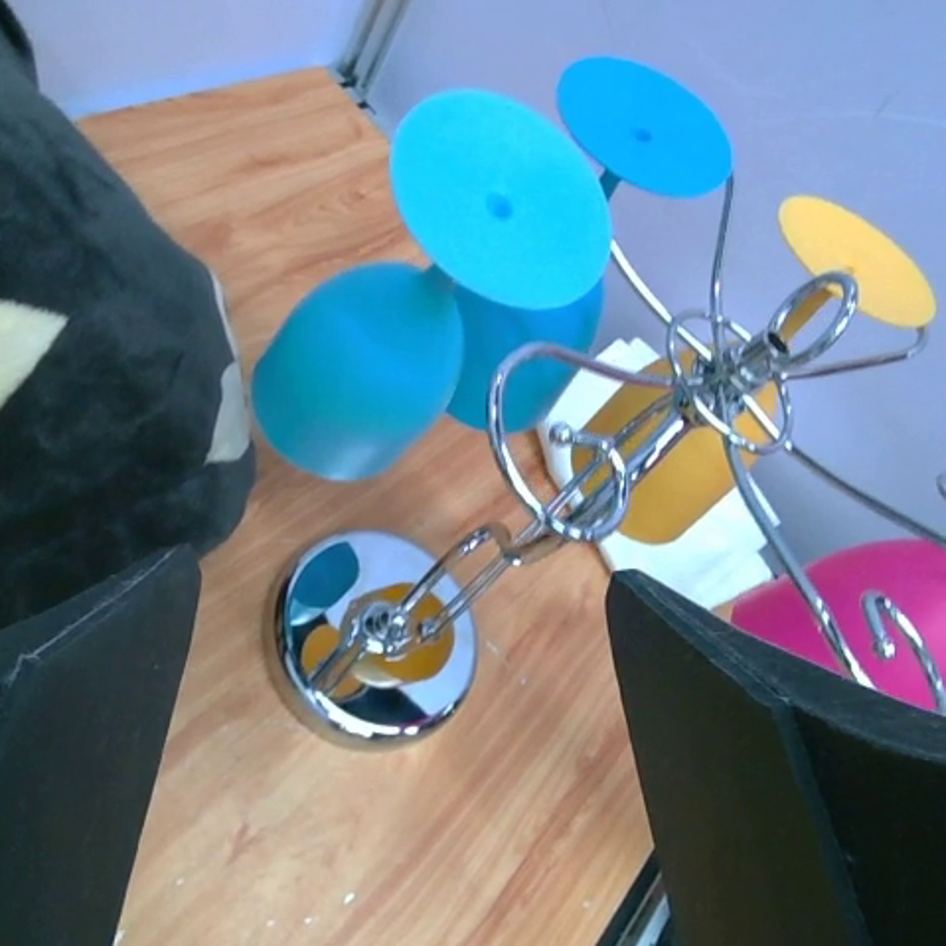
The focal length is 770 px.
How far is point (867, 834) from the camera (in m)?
0.065
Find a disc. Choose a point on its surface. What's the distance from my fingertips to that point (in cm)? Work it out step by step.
Where the fingertips would meet: at (399, 575), depth ≈ 14.9 cm
Disc: at (498, 196), depth ≈ 23.1 cm
Forward = object depth - fingertip depth = 23.1 - 14.9 = 8.2 cm
Right of the fingertips ≈ 2.9 cm
Down from the fingertips ≈ -10.3 cm
Distance = √(forward² + right² + down²) = √(8.2² + 2.9² + (-10.3)²) = 13.5 cm
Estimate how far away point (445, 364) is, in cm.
30.3
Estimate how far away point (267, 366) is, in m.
0.338
